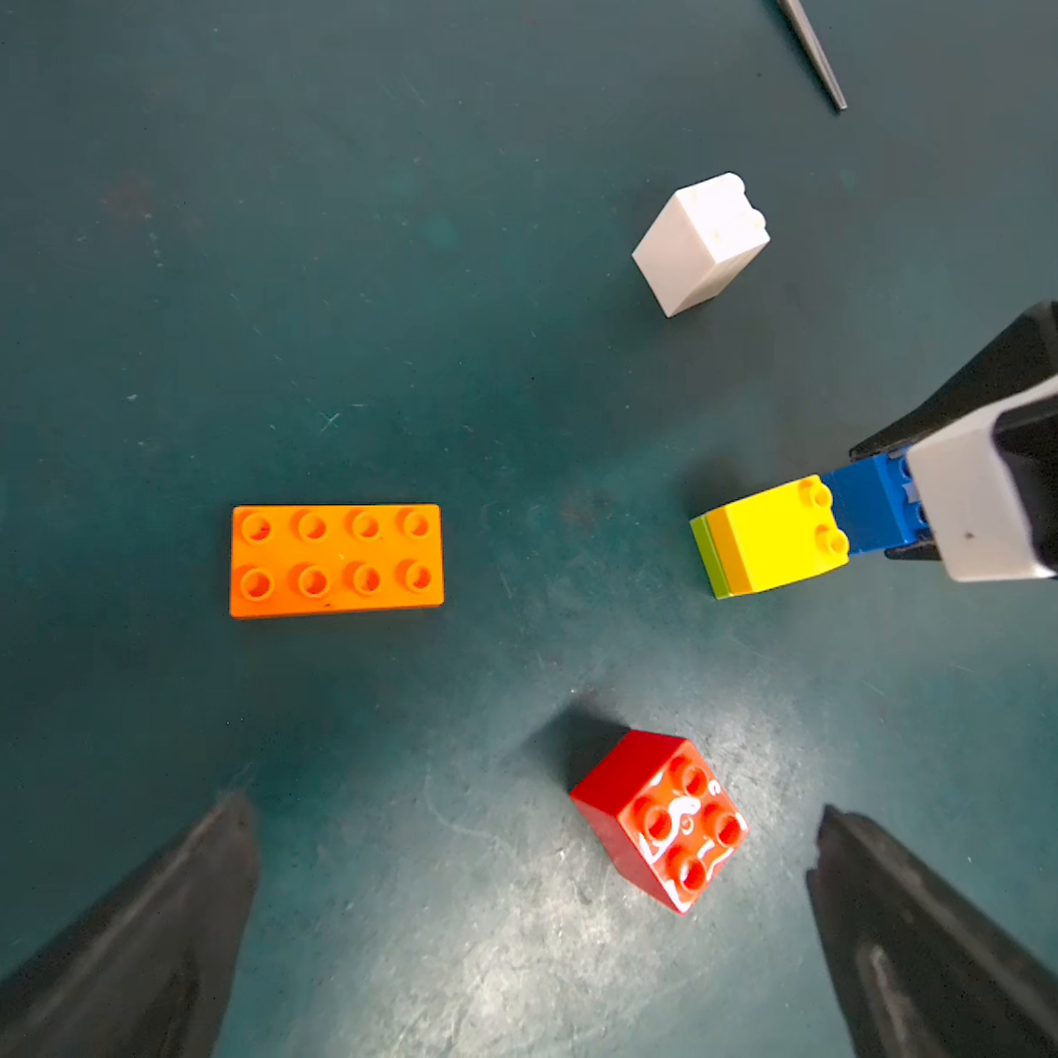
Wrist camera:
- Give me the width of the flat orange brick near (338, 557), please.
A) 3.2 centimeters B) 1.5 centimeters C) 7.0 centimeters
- A)
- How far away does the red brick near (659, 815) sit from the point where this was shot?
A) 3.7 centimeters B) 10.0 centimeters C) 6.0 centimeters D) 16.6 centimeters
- D)
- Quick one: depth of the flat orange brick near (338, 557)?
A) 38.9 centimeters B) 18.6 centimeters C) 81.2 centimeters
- B)
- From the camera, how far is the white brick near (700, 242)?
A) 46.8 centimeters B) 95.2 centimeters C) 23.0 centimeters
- C)
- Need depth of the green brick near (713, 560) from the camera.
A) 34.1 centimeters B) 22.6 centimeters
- B)
